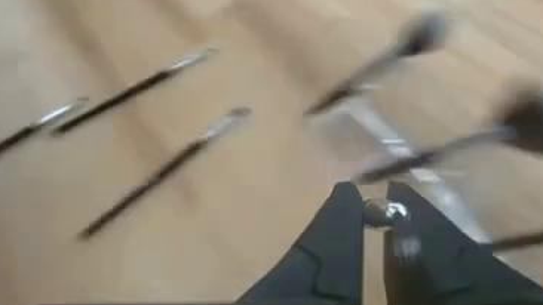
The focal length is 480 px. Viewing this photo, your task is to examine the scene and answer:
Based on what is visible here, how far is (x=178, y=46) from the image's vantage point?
429 mm

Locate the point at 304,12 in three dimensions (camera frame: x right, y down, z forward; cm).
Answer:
(3.0, -12.4, 42.1)

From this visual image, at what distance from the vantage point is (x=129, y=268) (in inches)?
12.75

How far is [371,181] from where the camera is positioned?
321 millimetres

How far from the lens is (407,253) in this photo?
0.075m

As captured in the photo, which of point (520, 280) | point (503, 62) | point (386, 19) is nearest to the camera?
point (520, 280)

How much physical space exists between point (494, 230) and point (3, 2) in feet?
1.681

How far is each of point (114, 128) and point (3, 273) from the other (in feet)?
0.404

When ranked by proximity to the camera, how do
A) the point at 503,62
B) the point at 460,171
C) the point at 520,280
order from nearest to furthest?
the point at 520,280, the point at 460,171, the point at 503,62

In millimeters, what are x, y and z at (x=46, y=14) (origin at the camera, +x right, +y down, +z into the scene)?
(-219, -137, 491)

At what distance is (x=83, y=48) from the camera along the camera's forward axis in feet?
1.482

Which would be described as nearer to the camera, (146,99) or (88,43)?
(146,99)

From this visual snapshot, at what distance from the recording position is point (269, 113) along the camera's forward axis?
0.369 metres

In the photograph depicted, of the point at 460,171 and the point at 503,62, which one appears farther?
the point at 503,62

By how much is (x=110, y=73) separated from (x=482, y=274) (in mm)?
407

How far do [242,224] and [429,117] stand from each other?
151 millimetres

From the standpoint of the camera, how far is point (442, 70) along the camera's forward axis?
0.357 metres

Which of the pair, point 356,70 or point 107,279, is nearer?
point 107,279

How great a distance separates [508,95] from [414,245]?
0.999 feet

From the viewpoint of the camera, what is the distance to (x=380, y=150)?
331mm

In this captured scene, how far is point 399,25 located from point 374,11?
0.028 metres

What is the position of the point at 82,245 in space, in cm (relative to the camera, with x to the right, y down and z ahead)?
(-12.5, 6.1, 34.0)

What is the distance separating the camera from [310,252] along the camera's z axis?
0.072m
